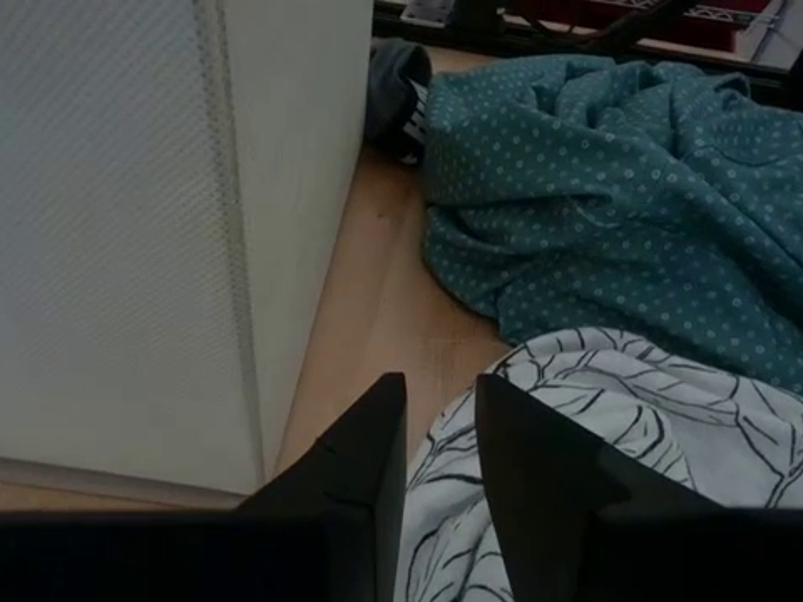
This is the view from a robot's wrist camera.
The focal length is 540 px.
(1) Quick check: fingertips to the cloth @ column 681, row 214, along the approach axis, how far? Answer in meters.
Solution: 0.121 meters more.
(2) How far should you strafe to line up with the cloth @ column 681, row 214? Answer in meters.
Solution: Approximately 0.106 meters right.
